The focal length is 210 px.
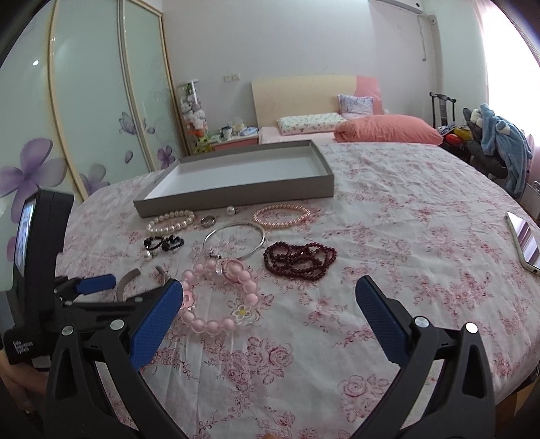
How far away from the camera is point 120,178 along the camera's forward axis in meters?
1.134

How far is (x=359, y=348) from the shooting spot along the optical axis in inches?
4.68

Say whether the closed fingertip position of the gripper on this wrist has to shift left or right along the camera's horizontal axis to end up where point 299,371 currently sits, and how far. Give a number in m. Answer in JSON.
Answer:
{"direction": "right", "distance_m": 0.019}

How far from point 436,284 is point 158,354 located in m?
0.255

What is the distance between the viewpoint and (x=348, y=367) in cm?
10.9

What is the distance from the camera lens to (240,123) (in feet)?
6.822

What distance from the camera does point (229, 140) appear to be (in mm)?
1945

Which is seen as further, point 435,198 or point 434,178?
point 434,178

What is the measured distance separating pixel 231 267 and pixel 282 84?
2254 millimetres

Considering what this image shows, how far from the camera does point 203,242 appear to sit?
23.7 cm

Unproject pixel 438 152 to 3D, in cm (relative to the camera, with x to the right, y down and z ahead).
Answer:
(47.7, -18.8, 42.0)

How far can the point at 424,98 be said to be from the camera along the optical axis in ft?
6.245

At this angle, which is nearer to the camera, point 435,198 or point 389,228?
point 389,228

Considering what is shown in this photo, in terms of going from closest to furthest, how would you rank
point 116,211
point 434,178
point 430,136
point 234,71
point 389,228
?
1. point 389,228
2. point 434,178
3. point 116,211
4. point 430,136
5. point 234,71

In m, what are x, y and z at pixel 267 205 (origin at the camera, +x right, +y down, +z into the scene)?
(-0.003, -0.020, 0.294)

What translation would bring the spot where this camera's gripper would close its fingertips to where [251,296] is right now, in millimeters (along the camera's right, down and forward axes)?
(-16, 27, 34)

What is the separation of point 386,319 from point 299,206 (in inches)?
8.34

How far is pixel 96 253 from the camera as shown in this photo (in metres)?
0.253

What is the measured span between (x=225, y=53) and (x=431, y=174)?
7.679 feet

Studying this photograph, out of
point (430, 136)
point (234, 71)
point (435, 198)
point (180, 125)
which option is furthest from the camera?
point (180, 125)

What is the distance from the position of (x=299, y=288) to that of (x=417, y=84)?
3157mm

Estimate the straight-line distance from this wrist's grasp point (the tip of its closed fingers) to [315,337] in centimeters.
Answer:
6.1

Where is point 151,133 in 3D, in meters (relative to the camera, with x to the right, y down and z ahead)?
(-1.033, -0.748, 1.503)

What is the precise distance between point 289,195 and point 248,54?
2.274 meters

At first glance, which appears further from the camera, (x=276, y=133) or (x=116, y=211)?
(x=276, y=133)

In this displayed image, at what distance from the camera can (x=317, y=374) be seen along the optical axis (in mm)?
109

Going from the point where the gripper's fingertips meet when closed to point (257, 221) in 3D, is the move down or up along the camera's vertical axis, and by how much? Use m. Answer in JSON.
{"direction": "up", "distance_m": 0.034}
